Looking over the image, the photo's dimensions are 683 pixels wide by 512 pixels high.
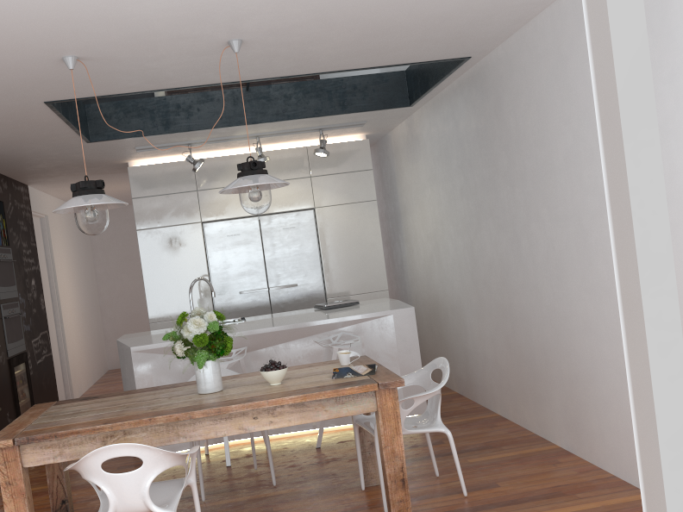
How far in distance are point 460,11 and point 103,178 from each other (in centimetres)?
550

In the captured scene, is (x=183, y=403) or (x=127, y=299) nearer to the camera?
(x=183, y=403)

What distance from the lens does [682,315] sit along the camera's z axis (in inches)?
130

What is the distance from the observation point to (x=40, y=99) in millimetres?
4564

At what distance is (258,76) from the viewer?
477 cm

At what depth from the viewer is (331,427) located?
5.85 metres

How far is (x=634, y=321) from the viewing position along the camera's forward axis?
1792 mm

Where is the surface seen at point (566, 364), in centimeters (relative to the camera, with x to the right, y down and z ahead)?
(130, 63, 448)

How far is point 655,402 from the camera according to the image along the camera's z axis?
5.75ft

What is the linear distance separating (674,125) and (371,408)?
1788 millimetres

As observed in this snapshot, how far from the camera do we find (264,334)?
564cm

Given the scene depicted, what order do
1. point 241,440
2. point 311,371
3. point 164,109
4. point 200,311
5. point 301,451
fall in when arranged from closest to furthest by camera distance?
point 200,311 → point 311,371 → point 301,451 → point 241,440 → point 164,109

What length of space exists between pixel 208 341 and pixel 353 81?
3.35 m

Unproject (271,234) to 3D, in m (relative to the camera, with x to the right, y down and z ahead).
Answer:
(-0.70, -0.22, 7.57)

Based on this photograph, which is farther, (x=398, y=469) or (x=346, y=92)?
(x=346, y=92)

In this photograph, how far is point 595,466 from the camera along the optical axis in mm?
4248

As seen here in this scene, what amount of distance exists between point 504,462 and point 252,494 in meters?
1.51

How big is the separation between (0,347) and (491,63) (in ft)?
14.8

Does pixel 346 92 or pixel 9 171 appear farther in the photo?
pixel 9 171

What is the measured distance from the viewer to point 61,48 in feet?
12.0

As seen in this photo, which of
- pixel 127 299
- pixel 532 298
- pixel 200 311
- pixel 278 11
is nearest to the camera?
pixel 278 11

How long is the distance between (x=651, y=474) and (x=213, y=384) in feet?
8.05

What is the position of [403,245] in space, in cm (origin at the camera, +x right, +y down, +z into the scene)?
(64, -11, 797)
